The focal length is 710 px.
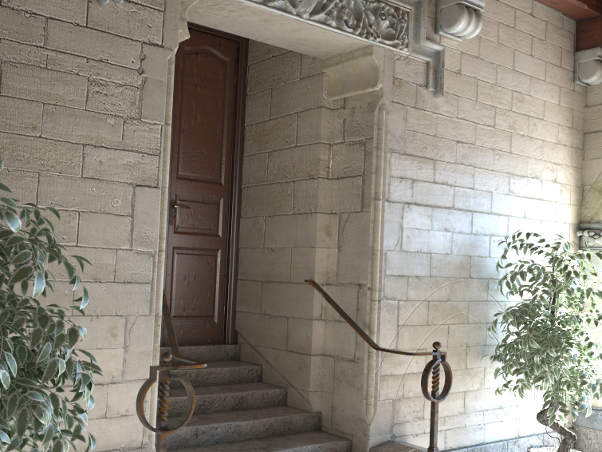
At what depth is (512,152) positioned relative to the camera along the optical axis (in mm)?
4625

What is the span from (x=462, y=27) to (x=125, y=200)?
2273mm

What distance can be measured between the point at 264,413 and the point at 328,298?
735 mm

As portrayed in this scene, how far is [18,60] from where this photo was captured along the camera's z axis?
261cm

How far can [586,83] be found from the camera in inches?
203

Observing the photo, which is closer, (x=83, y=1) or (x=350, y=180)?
(x=83, y=1)

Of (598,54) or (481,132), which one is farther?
(598,54)

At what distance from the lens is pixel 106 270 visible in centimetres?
282

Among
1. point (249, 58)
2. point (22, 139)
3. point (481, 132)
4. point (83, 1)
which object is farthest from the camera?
point (249, 58)

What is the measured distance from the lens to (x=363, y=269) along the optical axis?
3880mm

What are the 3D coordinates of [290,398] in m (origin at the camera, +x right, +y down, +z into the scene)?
(-0.06, 1.02, 4.18)

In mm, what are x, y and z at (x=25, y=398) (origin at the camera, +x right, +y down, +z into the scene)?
(-722, 452, 1803)

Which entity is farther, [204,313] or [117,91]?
[204,313]

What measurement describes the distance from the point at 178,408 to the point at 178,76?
204cm

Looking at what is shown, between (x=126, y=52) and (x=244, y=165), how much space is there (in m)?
1.84

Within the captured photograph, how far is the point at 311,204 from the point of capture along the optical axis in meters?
4.12

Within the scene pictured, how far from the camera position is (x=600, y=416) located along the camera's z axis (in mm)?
4903

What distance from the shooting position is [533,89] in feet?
15.7

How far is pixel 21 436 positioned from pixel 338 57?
2.89 meters

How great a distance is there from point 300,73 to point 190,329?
1.73 m

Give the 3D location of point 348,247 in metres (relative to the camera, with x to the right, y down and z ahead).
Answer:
(0.27, 0.12, 3.98)

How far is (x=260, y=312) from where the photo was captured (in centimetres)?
442

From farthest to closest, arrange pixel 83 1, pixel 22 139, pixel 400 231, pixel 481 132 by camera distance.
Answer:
1. pixel 481 132
2. pixel 400 231
3. pixel 83 1
4. pixel 22 139
